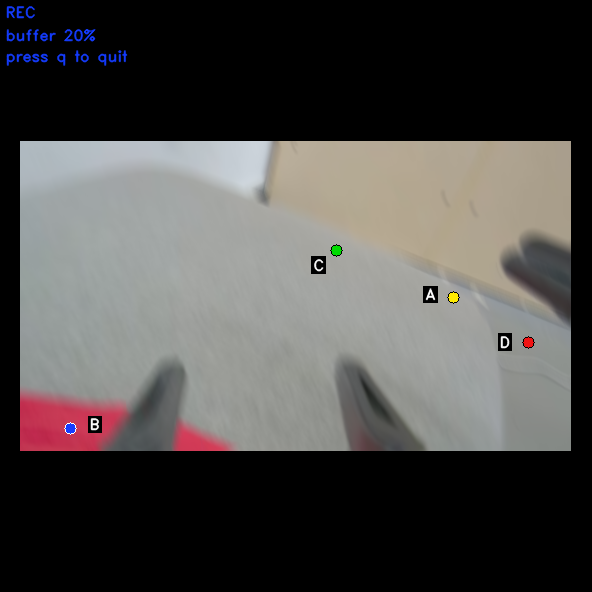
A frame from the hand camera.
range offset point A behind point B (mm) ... 271
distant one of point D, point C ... point D
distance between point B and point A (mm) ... 370
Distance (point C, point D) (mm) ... 860
